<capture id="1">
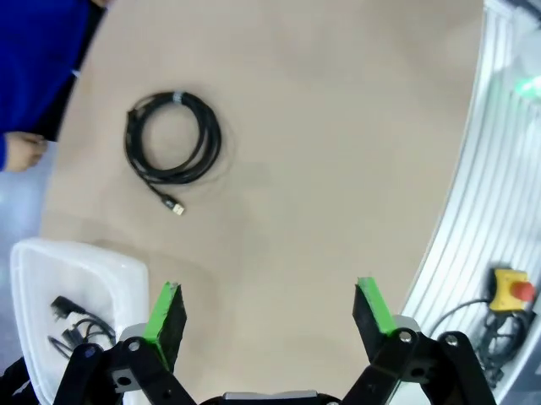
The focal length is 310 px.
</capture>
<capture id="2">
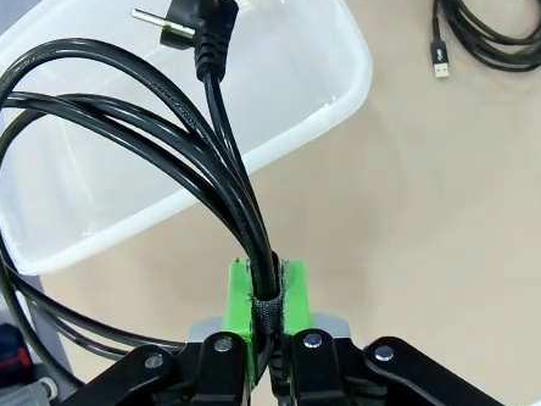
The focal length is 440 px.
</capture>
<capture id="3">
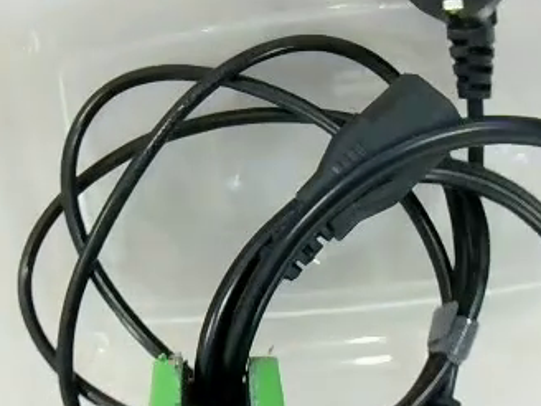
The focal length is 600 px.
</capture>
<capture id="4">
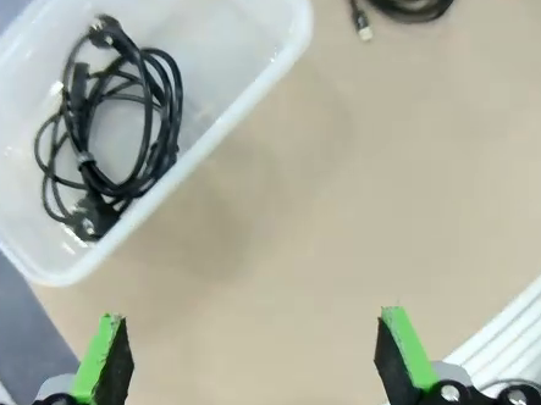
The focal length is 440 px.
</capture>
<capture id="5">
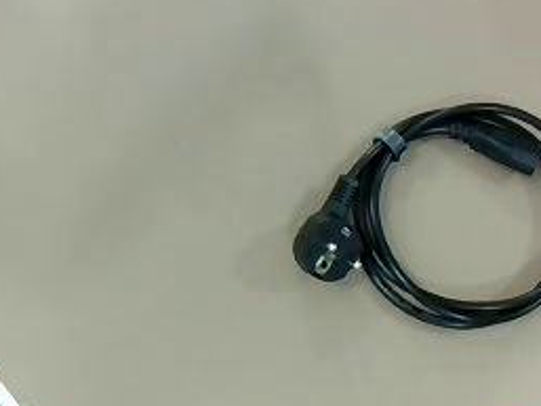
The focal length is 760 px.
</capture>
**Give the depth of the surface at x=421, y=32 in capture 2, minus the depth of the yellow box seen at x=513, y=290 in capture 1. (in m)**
-0.059 m

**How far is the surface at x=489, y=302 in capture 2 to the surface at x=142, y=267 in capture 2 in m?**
~0.333 m

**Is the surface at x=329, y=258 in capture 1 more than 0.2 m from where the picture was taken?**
Yes

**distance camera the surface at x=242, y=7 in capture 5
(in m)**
~0.521 m

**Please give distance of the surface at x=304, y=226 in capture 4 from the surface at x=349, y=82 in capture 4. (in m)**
~0.158 m

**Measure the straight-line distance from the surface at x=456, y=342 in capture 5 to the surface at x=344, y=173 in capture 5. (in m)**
~0.127 m

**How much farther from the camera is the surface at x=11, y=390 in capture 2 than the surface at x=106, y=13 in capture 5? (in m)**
0.725 m

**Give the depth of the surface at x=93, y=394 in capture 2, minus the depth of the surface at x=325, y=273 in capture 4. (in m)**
-0.353 m

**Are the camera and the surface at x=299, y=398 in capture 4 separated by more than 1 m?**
No

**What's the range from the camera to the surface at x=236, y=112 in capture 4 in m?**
~0.338 m

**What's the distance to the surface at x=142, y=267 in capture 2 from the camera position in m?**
~0.424 m

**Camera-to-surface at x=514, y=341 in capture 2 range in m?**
~0.359 m

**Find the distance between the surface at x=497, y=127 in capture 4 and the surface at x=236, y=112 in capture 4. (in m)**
~0.305 m

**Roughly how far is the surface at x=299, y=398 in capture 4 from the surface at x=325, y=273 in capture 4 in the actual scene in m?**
~0.137 m

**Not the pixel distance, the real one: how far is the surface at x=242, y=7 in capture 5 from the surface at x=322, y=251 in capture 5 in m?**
~0.191 m

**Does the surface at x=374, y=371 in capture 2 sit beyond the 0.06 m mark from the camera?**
Yes

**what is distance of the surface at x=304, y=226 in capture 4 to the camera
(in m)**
~0.444 m

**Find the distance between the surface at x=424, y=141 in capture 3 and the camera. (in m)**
~0.140 m

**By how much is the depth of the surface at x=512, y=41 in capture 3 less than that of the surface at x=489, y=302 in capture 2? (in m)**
0.154 m

